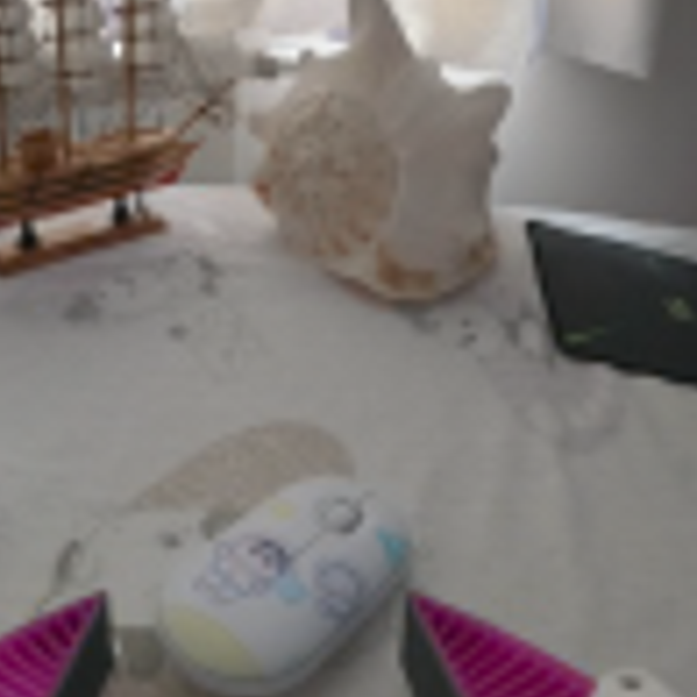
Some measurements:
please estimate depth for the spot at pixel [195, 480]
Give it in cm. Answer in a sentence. I'd say 25.3 cm.
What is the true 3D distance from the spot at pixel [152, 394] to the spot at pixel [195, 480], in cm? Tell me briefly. Close to 6.1 cm.
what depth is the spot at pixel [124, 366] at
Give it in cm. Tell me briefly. 30.9 cm or so.
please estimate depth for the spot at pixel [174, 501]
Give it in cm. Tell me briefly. 24.2 cm, roughly.
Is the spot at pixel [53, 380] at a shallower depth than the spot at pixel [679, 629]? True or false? false
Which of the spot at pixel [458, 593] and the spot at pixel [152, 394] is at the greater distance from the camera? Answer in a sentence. My answer is the spot at pixel [152, 394].
